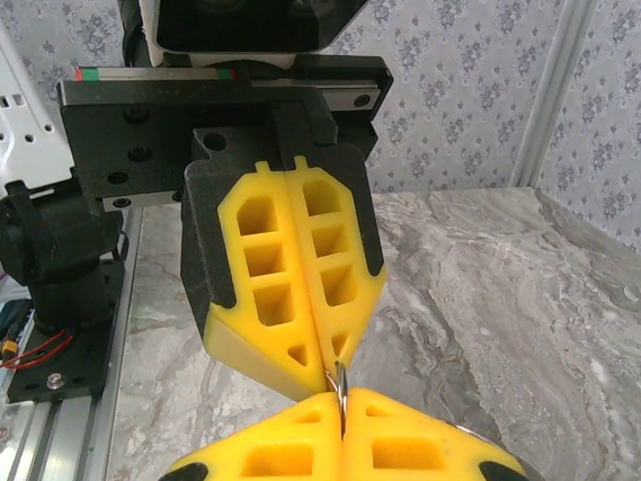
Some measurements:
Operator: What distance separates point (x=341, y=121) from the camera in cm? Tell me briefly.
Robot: 16.5 centimetres, roughly.
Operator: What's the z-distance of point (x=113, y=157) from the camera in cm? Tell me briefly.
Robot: 12.6 centimetres, roughly.
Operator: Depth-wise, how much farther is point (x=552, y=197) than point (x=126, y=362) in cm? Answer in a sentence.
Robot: Depth difference is 43.7 centimetres.
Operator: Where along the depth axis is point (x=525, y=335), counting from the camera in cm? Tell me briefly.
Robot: Somewhere near 46.8 centimetres.
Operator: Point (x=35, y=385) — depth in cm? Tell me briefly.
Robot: Looks like 36.6 centimetres.
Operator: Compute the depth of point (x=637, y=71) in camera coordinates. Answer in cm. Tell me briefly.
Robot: Maybe 66.4 centimetres.
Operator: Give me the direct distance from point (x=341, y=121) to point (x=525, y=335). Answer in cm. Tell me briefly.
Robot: Close to 40.0 centimetres.
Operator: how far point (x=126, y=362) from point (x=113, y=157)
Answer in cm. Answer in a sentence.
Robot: I'd say 33.0 centimetres.
